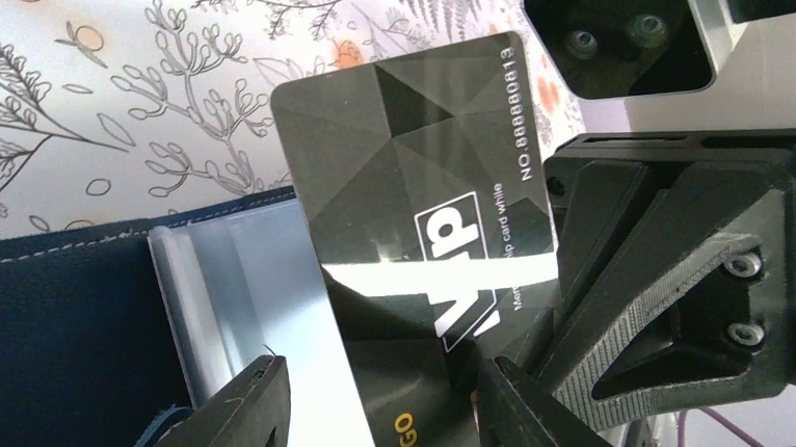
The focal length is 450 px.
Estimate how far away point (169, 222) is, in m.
0.129
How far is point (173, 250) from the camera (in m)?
0.119
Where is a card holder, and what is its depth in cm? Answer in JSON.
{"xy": [57, 366], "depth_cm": 10.1}
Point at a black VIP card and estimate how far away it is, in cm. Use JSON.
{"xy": [408, 127], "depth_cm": 7.9}
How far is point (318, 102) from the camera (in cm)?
7.0
